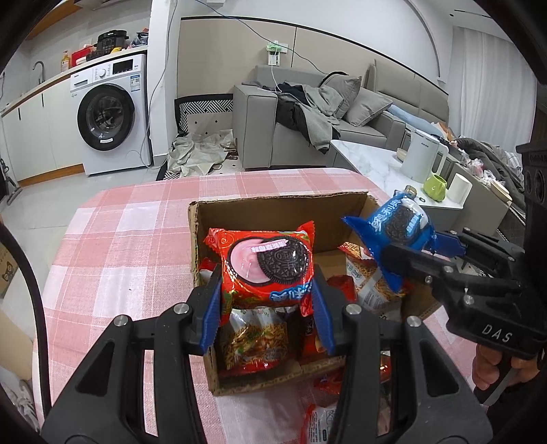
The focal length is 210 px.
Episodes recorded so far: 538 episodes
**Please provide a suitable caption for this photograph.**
Robotic grippers handle packaged goods at a cardboard box in a home setting.

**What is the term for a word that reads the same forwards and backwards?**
A palindrome.

**Of the open cardboard box seen at [274, 213] and the pink checked bench seen at [120, 246], which is a longer way from the camera?**
The pink checked bench.

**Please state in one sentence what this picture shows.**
Black robotic arms with blue-tipped grippers are handling packaged items over an open cardboard box on a checked tablecloth.

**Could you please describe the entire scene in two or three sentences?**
Two robotic grippers hold a red package and a blue package above an open cardboard box containing other snack-like packets. The box stands on a table covered with a pink and white checked cloth, with more packets lying in front of it. Behind the table are a grey sofa with clothing on it, a white side table and a white front-loading washing machine.

**Point [87, 247] is how far from the camera?**
287 mm.

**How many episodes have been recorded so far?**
A total of 538 episodes have been recorded so far.

**Let me know the depth of the red cookie pack seen at [265, 265].**
110 mm.

